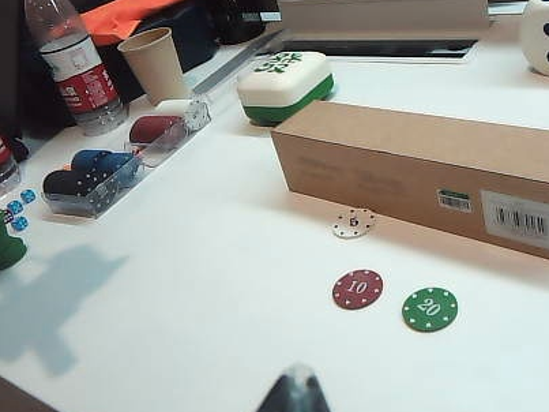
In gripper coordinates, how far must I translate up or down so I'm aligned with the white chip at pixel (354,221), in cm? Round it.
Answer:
down by 26
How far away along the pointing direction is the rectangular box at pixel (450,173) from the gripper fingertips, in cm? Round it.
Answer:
32
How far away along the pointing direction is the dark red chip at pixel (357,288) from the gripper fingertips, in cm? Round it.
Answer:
27
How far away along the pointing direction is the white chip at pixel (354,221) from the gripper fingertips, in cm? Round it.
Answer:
35
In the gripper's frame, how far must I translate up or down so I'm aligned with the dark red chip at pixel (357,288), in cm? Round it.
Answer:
down by 26
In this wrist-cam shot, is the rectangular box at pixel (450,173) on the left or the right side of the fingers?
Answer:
right
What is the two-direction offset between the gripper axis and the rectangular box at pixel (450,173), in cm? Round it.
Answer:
right by 7 / down by 18
